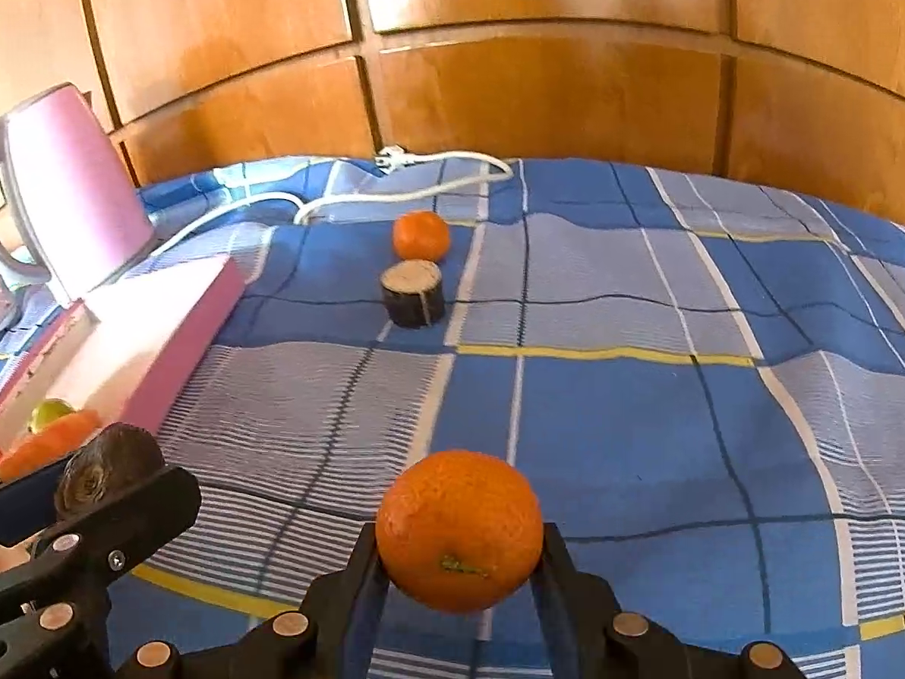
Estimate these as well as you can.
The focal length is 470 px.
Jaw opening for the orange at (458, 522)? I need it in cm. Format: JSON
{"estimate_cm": 3.7}
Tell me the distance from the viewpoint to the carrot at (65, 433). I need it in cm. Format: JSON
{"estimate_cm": 18.1}
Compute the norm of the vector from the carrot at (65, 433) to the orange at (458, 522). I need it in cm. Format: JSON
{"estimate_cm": 22.5}
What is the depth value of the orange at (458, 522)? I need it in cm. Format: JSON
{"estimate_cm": 9.3}
